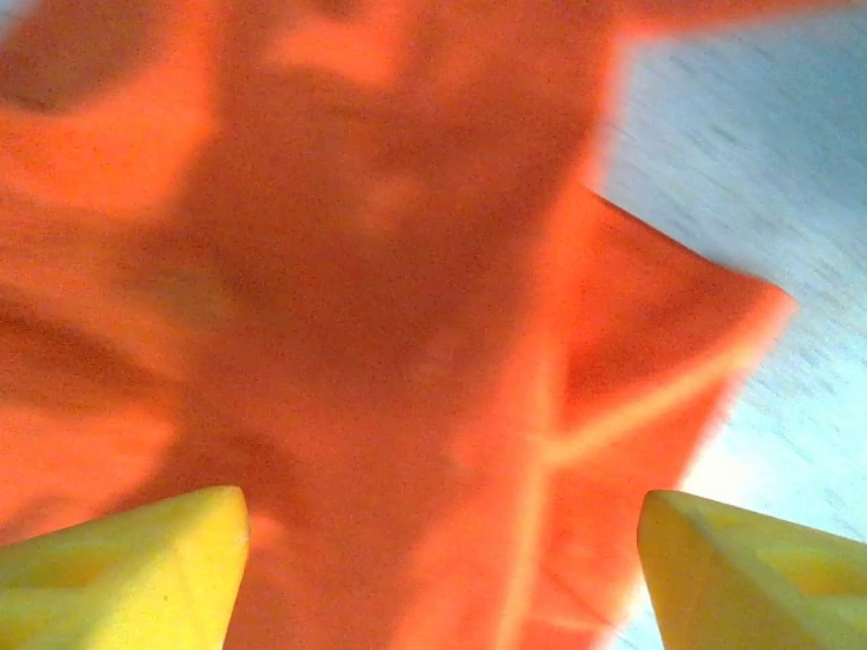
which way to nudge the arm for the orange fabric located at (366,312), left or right left
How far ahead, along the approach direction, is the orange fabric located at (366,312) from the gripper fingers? 83 millimetres
